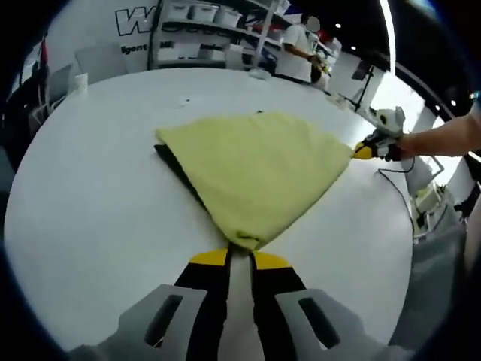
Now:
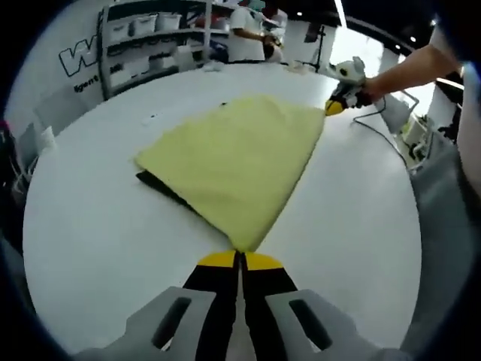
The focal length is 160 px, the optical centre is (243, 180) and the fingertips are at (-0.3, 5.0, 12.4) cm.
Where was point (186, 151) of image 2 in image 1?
[212, 144]
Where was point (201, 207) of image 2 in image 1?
[209, 201]
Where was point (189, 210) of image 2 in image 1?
[195, 199]
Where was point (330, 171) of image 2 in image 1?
[343, 211]
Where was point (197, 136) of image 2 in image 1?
[227, 134]
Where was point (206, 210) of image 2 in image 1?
[212, 205]
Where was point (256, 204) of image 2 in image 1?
[263, 216]
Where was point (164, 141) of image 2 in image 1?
[192, 126]
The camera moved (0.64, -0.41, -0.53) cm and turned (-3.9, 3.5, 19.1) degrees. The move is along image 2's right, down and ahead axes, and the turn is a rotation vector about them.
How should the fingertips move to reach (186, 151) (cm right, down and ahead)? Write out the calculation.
In image 1: (212, 144)
Lens distortion: small
Without the rotation = (212, 144) rotated by (3.9, -3.5, -19.1) degrees = (189, 146)
Shift in y = 146 − 151 = -5 px, too small to triangulate
Depth by eye ≈ 20.4 cm
Right of the camera ≈ -7.7 cm
Down from the camera ≈ -3.9 cm
Offset = (right, down, depth) − fingertips = (-7.7, -3.9, 20.4) − (-0.3, 5.0, 12.4) = (-7.4, -8.9, 8.0) cm
Between the fingers? no
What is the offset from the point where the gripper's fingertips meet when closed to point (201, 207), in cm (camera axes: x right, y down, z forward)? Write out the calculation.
In image 1: (209, 201)
Lens distortion: small
Without the rotation = (209, 201) rotated by (3.9, -3.5, -19.1) degrees = (206, 202)
Shift in x = 206 − 201 = 5 px, too small to triangulate
Depth by eye ≈ 15.2 cm
Right of the camera = (x − centre x) × depth ÷ focal length = (201 − 243) × 15.2 ÷ 160 = -4.0 cm
Down from the camera = (y − centre y) × depth ÷ focal length = (207 − 180) × 15.2 ÷ 160 = 2.6 cm
Offset = (right, down, depth) − fingertips = (-4.0, 2.6, 15.2) − (-0.3, 5.0, 12.4) = (-3.7, -2.4, 2.8) cm
Between the fingers? no
